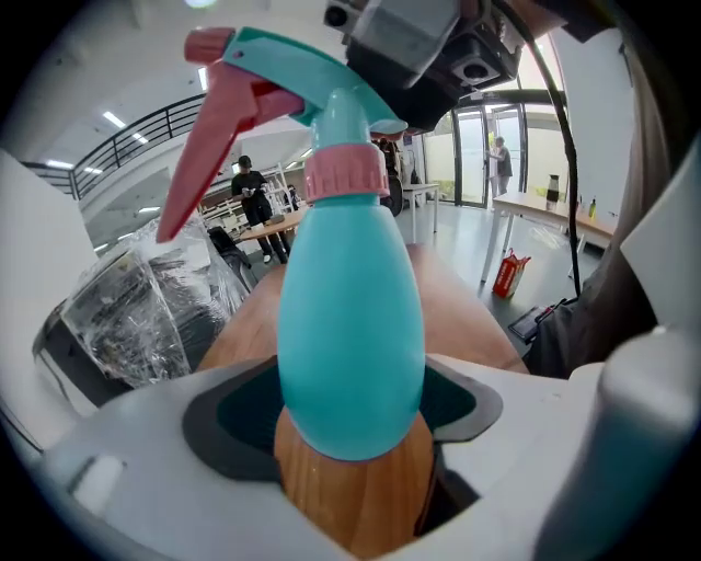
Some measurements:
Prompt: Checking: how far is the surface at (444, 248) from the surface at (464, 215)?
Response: 1.80 m.

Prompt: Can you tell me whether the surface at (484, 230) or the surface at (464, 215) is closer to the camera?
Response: The surface at (484, 230).

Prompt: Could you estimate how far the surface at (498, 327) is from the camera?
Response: 0.23 m.

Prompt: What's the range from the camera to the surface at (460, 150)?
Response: 2.93 m.

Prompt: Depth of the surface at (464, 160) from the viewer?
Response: 2.98 m.

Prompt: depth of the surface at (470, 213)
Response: 3.00 m.

